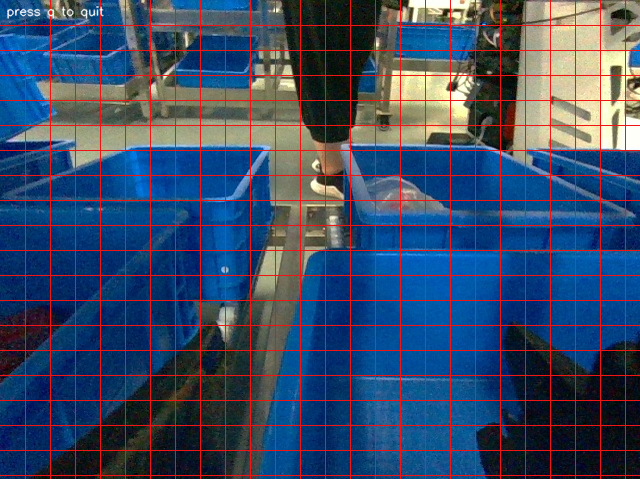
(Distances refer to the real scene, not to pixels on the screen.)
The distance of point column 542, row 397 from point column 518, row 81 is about 1.507 m.
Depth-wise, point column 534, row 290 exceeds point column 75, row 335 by 0.134 m.
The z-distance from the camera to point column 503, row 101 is 1.512 m.
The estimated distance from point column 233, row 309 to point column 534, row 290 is 0.399 m.
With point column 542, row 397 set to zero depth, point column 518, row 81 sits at 1.259 m.
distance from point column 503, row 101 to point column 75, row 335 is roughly 1.608 m
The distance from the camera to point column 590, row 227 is 0.518 m.
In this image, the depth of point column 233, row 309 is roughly 0.597 m.
